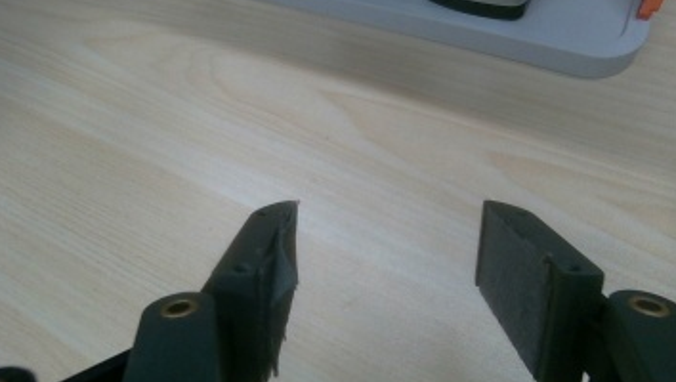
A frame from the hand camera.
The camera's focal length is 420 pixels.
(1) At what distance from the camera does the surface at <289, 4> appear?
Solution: 24.1 cm
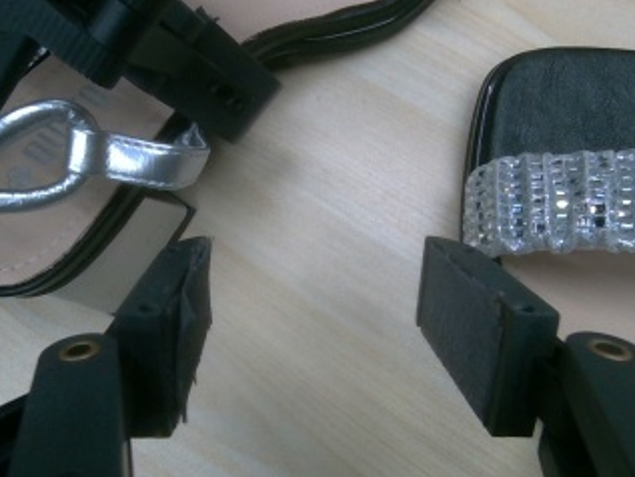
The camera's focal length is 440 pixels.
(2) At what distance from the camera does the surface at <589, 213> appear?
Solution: 11.4 cm
